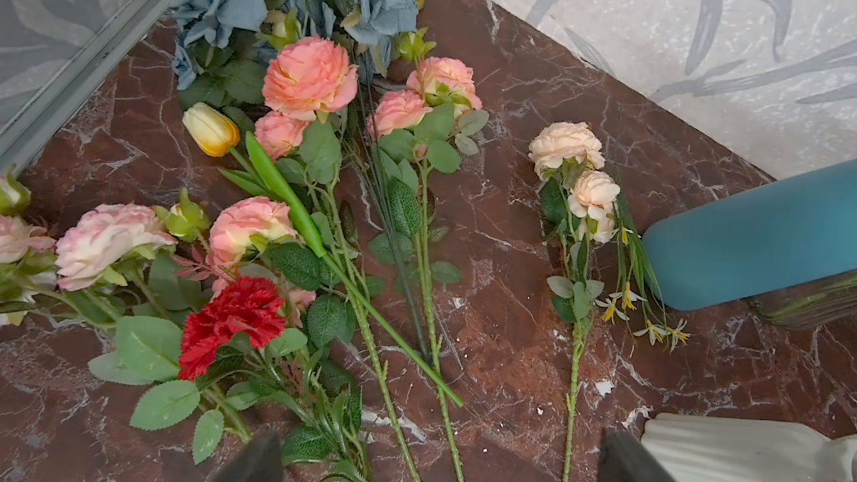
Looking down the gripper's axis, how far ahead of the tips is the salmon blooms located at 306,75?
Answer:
approx. 0.264 m
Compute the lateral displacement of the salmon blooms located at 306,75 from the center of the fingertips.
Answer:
0.098 m left
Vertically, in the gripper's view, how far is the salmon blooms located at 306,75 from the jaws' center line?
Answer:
0.029 m up
